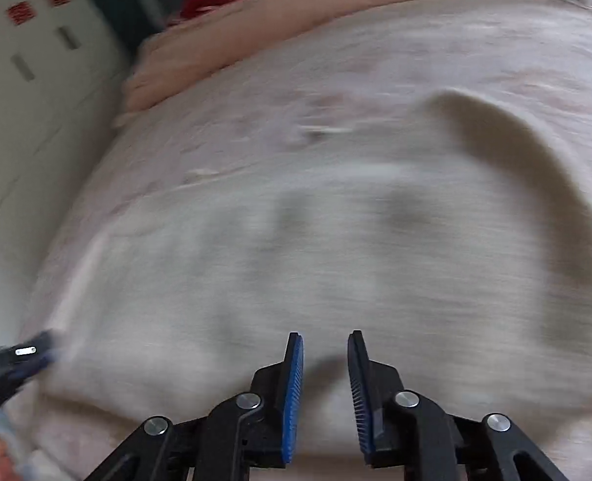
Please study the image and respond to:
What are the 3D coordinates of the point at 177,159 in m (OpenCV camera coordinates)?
(-0.201, -0.139, 0.476)

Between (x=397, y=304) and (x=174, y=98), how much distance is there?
98.3 cm

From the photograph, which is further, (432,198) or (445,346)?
(432,198)

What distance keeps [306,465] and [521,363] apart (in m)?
0.132

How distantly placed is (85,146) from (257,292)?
1.692 m

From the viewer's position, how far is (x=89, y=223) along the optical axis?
1.723 feet

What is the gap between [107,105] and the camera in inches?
58.54

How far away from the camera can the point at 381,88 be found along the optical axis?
35.7 cm

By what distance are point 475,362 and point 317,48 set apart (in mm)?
692

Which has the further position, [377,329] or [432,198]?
[432,198]

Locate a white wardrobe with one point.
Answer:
(3, 86)

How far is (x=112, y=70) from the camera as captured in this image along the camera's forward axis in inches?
59.74

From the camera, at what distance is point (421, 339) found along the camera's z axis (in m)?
0.134

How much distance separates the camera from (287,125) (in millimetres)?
367

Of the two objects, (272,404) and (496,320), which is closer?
(272,404)

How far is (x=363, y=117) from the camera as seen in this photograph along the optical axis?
0.317 m

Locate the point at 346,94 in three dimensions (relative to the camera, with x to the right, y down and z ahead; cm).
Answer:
(6.3, -19.9, 37.3)

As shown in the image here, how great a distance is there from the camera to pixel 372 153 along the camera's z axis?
0.838 ft
